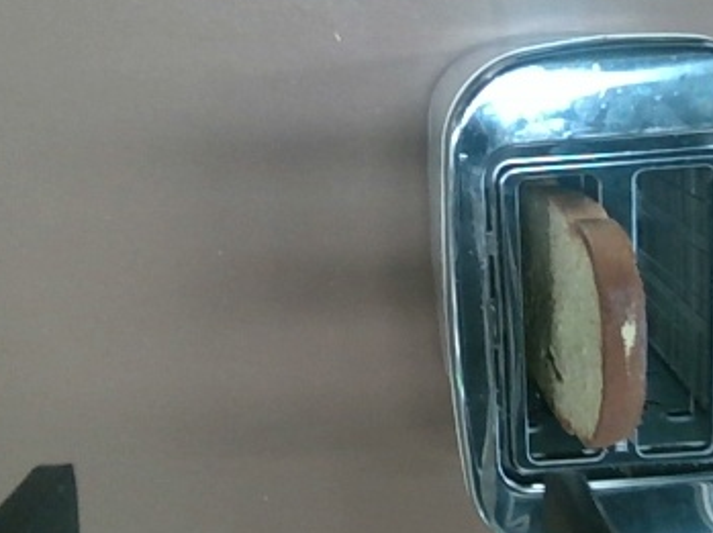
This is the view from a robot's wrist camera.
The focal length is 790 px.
Operator: Distance between end-effector fingertips and the bread, in metres?
Robot: 0.194 meters.
